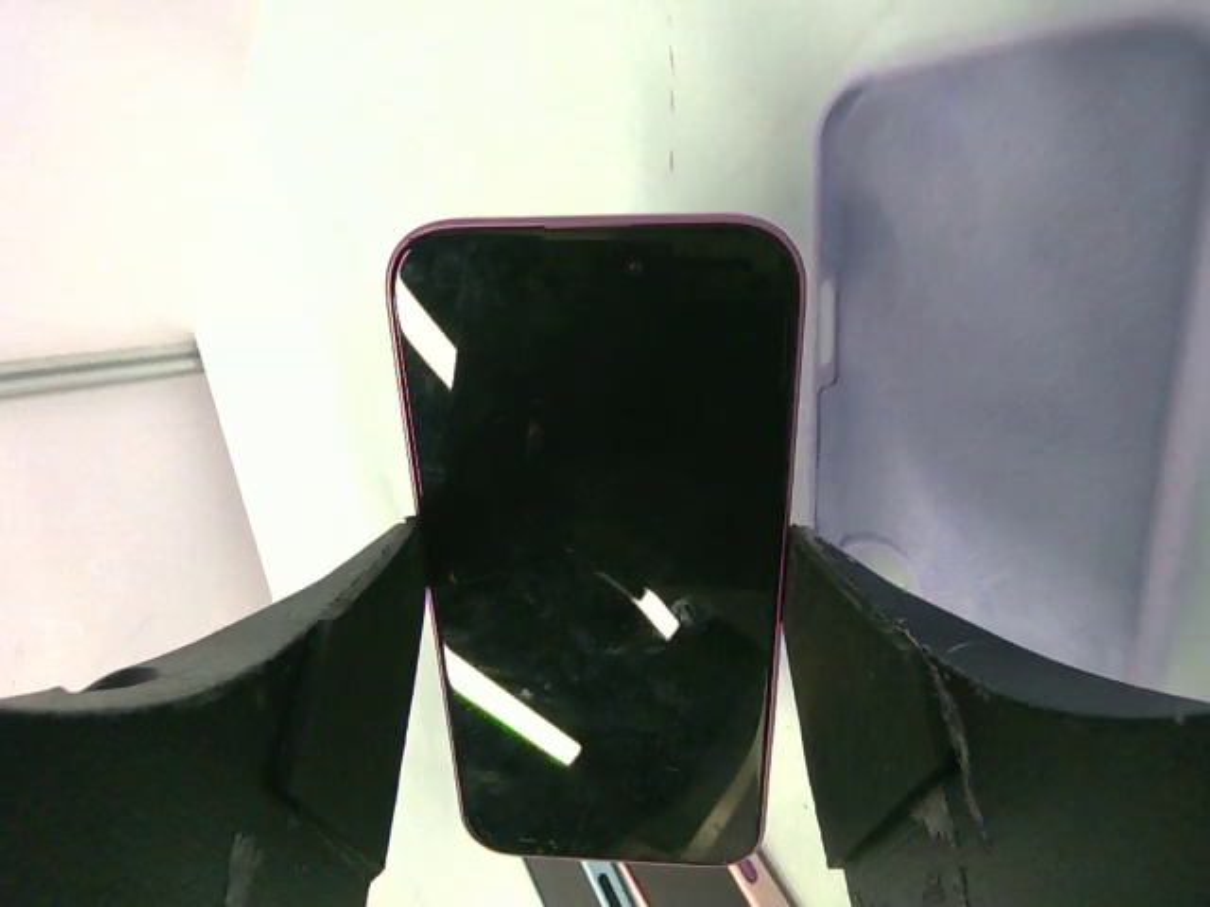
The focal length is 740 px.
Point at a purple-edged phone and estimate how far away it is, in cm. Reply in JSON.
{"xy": [598, 369], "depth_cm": 12.6}
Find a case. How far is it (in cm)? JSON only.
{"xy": [1010, 274], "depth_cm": 14.4}
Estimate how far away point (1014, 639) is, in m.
0.159
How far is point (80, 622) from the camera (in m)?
0.736
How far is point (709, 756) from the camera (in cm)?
15.5
